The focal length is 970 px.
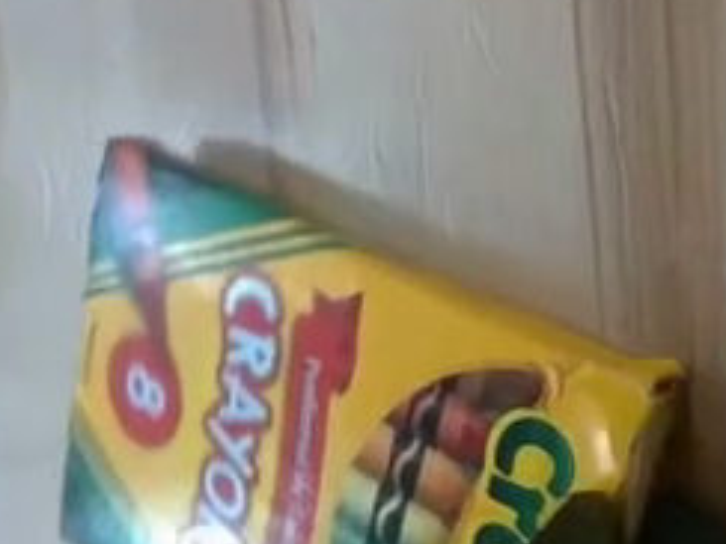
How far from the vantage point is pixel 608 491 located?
0.307 feet

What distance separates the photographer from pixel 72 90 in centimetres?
18.0

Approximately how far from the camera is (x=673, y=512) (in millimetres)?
92

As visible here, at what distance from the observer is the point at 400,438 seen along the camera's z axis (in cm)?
11.4

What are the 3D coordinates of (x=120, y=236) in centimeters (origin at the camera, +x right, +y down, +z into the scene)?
(-3.5, -0.5, 15.2)

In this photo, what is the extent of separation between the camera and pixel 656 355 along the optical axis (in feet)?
0.334

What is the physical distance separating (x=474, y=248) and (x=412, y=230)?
0.40 inches

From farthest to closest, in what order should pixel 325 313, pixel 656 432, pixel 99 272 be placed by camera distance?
pixel 99 272 → pixel 325 313 → pixel 656 432

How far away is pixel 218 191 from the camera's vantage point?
13.9 centimetres

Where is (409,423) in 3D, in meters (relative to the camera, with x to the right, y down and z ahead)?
(0.006, 0.018, 0.113)

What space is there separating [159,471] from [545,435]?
69mm

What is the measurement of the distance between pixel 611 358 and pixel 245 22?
0.077 metres

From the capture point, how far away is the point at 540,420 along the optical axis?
100mm

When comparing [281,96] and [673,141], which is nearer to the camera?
[673,141]

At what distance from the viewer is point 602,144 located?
10.5 cm

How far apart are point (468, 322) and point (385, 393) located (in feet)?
0.051

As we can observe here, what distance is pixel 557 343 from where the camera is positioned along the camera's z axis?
10.0cm

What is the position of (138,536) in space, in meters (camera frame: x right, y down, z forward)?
(-0.033, 0.040, 0.152)

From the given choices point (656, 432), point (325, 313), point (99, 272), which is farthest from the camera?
point (99, 272)

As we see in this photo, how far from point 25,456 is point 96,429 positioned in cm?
5.4

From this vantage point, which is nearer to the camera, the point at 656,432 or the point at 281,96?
the point at 656,432

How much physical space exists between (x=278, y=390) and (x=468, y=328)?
0.107 ft
